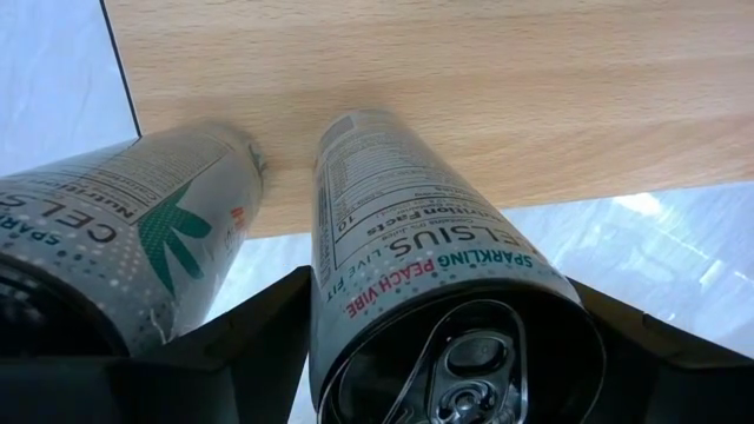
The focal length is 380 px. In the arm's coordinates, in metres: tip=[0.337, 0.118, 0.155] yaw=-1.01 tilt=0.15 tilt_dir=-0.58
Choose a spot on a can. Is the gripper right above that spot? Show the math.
Can: pixel (456, 340)
Where the gripper would land: (415, 282)
Offset right in the image ≈ -0.001 m
Offset up in the image ≈ 0.006 m, ignoring height (the point only appears below the landing spot because of the viewpoint)
Image right, in the arm's axes = (cos(yaw), sin(yaw)) = (cos(-1.01), sin(-1.01)) = (0.532, -0.847)
Image up, in the arm's axes = (-sin(yaw), cos(yaw)) = (0.847, 0.532)
Move = offset right · image right + offset up · image up = -0.001 · (0.532, -0.847) + 0.006 · (0.847, 0.532) = (0.005, 0.004) m
Target = tip + move = (0.337, 0.118) + (0.005, 0.004) = (0.342, 0.122) m
Distance to move = √(0.005² + 0.004²) = 0.006 m
Lined up (within 0.02 m)? 0.006 < 0.02, so yes
